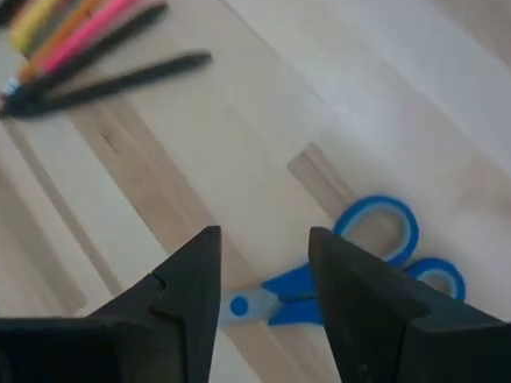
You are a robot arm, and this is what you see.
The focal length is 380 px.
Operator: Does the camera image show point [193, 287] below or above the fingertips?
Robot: Below.
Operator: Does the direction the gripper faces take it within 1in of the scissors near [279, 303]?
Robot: Nope.
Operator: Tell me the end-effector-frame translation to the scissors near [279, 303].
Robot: 0.7in right, 3.4in down and 3.0in forward.
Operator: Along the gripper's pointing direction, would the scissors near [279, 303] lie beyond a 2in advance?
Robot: Yep.
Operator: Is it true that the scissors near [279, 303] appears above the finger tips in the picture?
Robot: Nope.
